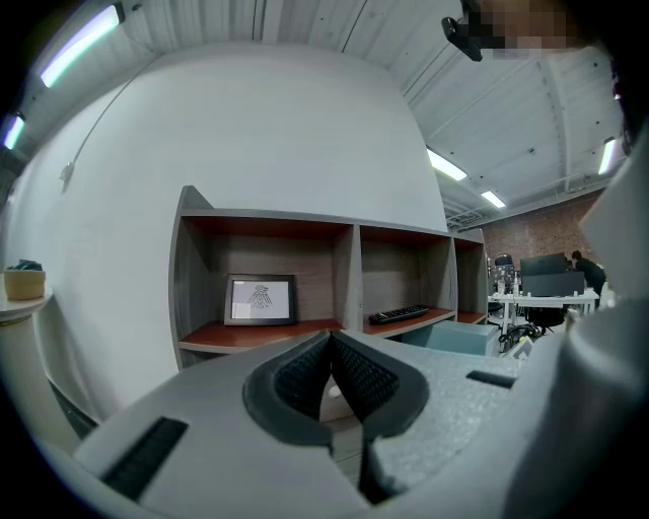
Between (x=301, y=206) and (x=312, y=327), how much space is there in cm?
29.5

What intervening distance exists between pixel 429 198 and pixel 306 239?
1.805 ft

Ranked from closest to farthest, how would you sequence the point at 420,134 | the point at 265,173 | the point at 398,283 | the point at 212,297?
the point at 212,297 < the point at 265,173 < the point at 398,283 < the point at 420,134

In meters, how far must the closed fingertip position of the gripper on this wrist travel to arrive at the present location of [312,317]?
0.262

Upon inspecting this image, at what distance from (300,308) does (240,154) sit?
0.451 m

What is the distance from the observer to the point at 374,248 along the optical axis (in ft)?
1.381

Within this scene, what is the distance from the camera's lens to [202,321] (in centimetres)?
24.4

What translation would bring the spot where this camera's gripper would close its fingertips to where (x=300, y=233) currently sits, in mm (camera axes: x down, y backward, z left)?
(-106, -217, 64)

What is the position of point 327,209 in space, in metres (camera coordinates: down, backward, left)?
(-0.132, -0.403, -0.002)

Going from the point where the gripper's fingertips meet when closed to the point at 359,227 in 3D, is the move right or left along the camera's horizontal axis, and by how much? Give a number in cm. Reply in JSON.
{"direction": "right", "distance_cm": 5.6}

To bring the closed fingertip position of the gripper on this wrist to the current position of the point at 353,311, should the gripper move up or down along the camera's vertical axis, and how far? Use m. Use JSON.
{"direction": "down", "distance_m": 0.044}

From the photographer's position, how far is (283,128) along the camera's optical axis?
0.397m

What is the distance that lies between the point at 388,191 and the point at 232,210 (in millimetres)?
473

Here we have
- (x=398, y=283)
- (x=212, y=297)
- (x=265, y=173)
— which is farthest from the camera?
(x=398, y=283)

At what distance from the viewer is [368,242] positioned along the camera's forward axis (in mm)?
416

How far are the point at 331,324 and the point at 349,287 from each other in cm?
10.5

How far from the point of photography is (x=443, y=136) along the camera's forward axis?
1.356m

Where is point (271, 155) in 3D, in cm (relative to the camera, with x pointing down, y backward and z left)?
(-29.3, -37.6, 15.8)

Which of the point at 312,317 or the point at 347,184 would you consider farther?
the point at 347,184

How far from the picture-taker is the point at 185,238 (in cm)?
20.1

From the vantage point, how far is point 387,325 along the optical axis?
0.294 metres

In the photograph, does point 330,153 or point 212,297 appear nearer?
point 212,297

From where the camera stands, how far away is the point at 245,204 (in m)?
0.344

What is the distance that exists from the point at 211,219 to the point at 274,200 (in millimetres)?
180

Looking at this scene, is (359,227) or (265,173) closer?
(359,227)

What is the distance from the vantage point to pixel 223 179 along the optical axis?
33.2 centimetres

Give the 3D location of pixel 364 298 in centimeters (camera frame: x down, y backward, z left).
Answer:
(10.9, -39.3, -10.2)
